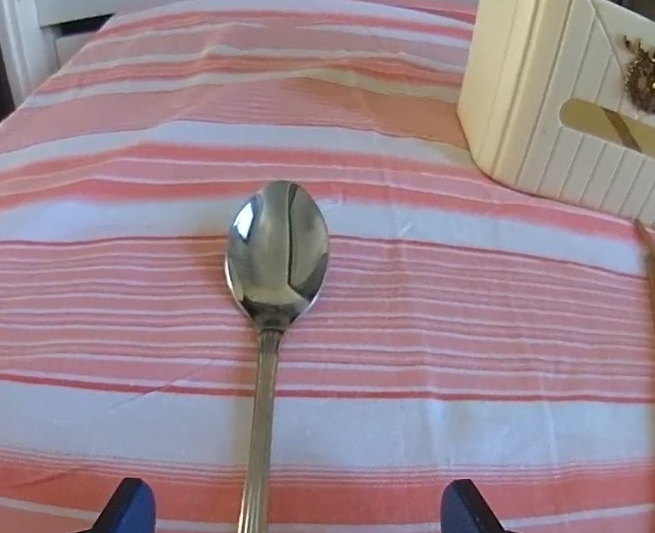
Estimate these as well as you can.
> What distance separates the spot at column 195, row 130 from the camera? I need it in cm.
about 27.8 cm
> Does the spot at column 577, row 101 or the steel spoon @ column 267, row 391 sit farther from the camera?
the spot at column 577, row 101
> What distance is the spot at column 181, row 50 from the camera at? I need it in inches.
about 16.6 in
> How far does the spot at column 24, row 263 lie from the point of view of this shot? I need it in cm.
about 18.8 cm
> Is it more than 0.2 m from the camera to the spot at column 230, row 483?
no
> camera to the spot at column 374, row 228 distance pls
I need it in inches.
about 8.6 in
